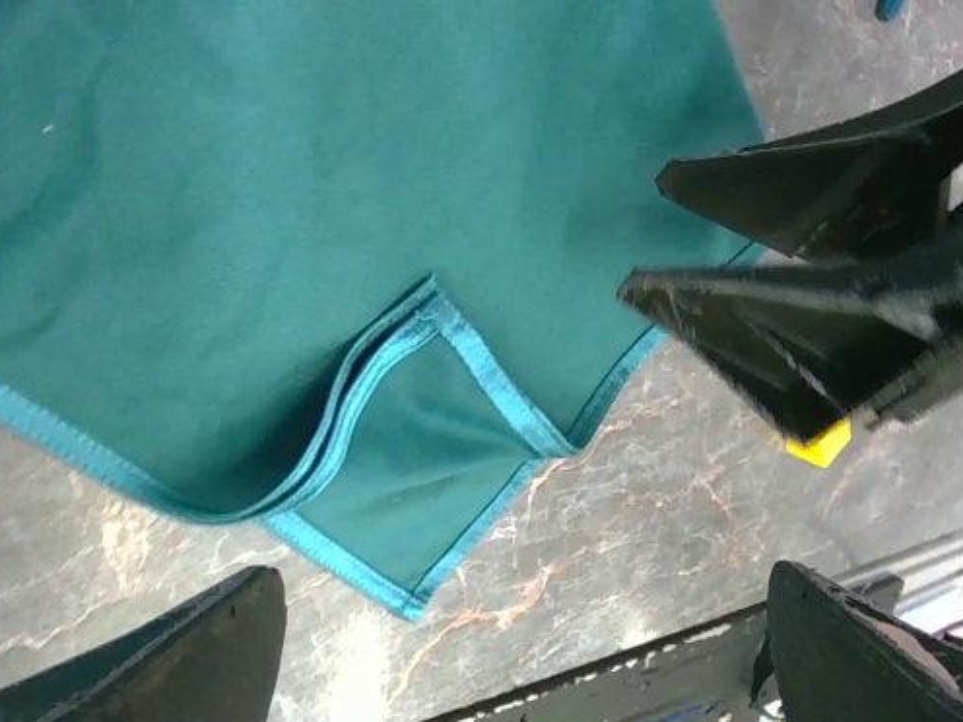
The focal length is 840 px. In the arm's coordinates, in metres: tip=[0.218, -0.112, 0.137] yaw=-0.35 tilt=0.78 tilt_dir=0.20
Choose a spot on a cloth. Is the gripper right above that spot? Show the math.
Cloth: pixel (235, 233)
Going straight down, the gripper lands at: (221, 365)
Gap right in the picture ~ 0.010 m
Gap up in the picture ~ 0.036 m
Picture right, in the arm's axes = (cos(yaw), sin(yaw)) = (cos(-0.35), sin(-0.35)) = (0.939, -0.343)
Picture up, in the arm's axes = (-sin(yaw), cos(yaw)) = (0.343, 0.939)
Move = gap right * picture right + gap up * picture up = 0.010 * (0.939, -0.343) + 0.036 * (0.343, 0.939) = (0.022, 0.030) m
New position = tip + move = (0.218, -0.112) + (0.022, 0.030) = (0.240, -0.082) m
Distance to move = sqrt(0.022**2 + 0.030**2) = 0.037 m
Lined up (within 0.02 m)? 0.037 >= 0.02, so no
